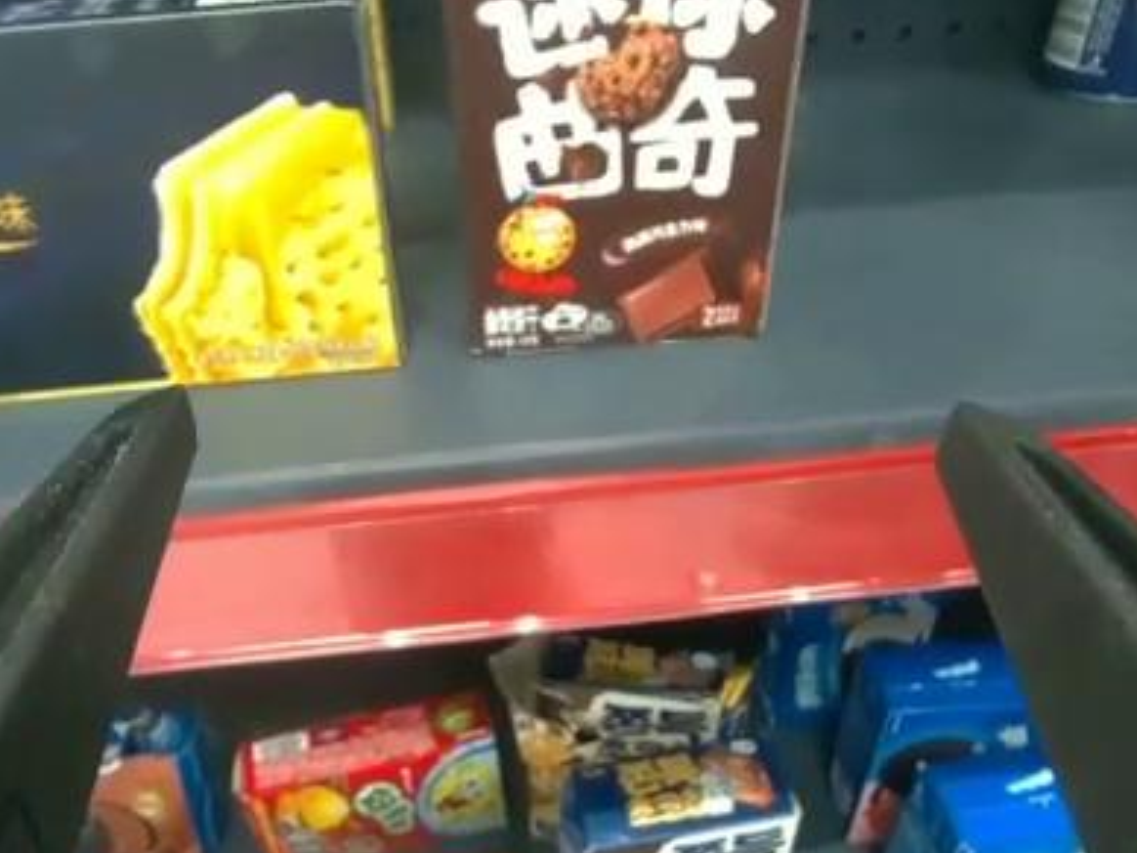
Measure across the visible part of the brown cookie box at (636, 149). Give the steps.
Physical size ≈ 8.8 cm
Opposite edges: (461, 149), (786, 149)
Apparent size = 786 - 461 = 325 px
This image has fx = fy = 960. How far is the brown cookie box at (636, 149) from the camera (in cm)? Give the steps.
Distance = focal length · physical size / apparent size = 960 · 8.8 / 325 = 26.0 cm
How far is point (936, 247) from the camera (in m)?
0.34
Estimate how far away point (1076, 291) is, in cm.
31.4
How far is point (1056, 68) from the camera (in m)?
0.45
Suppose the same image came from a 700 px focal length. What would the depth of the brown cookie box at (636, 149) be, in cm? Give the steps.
Distance = focal length · physical size / apparent size = 700 · 8.8 / 325 = 19.0 cm
